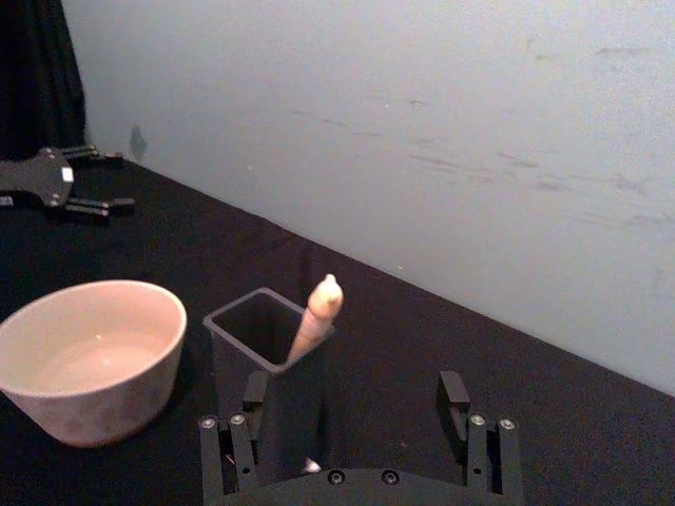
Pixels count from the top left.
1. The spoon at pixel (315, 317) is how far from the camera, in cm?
Roughly 23 centimeters
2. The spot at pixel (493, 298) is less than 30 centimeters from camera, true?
No
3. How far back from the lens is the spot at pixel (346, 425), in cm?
Roughly 33 centimeters
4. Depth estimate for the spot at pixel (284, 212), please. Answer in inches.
Roughly 25 inches
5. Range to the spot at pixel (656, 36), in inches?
Roughly 13 inches
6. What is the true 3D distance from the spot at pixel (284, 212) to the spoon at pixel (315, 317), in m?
Roughly 0.43 meters
